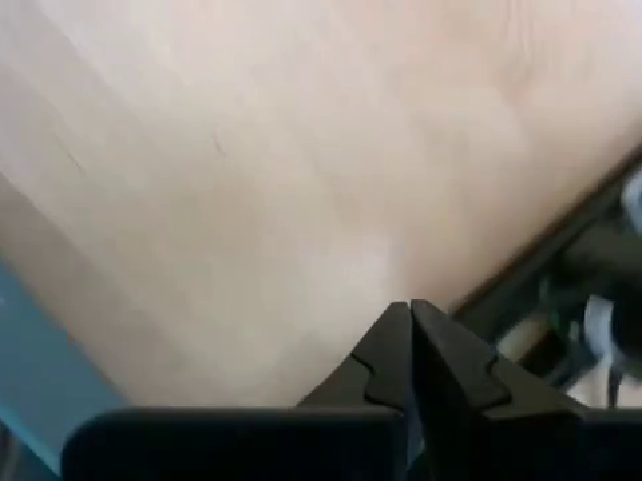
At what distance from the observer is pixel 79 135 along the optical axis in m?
0.17

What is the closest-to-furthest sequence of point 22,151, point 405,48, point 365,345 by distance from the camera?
point 365,345 → point 22,151 → point 405,48

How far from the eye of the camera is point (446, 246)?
0.712ft

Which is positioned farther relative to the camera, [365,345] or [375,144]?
[375,144]

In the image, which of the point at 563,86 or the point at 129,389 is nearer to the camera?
the point at 129,389

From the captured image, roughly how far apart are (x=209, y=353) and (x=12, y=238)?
3.42 inches

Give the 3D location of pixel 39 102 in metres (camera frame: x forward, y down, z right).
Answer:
(0.165, -0.050, -0.101)

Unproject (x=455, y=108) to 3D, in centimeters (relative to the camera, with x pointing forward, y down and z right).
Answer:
(20.3, -6.4, 6.5)

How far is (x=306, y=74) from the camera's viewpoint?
18.5 centimetres

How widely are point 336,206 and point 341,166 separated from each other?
0.02 m

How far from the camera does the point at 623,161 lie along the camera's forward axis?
0.766 feet

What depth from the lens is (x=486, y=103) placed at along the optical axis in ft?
0.68

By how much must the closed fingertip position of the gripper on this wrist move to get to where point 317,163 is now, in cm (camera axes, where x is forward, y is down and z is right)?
(8.6, -5.3, -2.3)

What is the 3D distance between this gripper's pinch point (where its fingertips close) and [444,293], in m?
0.12

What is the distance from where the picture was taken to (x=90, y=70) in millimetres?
167

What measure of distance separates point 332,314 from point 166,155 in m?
0.10

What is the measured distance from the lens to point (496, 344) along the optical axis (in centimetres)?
22.0

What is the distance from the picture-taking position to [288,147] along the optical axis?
18.9 centimetres

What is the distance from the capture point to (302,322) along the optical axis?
0.21m

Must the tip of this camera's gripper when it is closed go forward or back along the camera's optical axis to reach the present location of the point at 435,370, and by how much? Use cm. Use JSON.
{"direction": "back", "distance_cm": 3.2}

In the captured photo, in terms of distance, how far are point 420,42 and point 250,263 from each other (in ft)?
0.41

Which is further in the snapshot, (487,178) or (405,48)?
(487,178)

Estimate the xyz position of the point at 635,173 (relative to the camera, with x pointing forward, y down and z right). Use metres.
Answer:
(0.221, -0.037, 0.174)

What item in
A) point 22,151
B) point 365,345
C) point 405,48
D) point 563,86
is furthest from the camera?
point 563,86

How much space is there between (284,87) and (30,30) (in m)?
0.09

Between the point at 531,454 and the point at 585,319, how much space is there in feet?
0.64

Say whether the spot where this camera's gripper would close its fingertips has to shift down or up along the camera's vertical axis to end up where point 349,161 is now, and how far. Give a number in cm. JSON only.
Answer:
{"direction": "up", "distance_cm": 5.5}
